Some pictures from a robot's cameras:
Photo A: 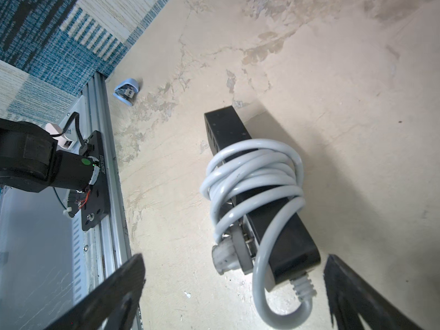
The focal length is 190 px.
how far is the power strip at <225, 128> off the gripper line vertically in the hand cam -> 4 centimetres up
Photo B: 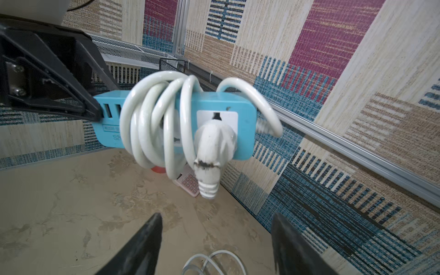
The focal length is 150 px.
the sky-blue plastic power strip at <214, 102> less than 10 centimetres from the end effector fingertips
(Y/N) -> Y
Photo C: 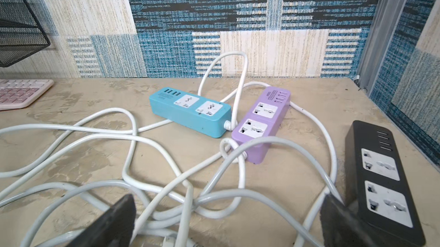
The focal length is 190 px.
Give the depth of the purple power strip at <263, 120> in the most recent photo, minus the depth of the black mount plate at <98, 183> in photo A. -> -6 centimetres
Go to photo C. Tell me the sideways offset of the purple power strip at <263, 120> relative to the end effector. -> 5 centimetres to the right
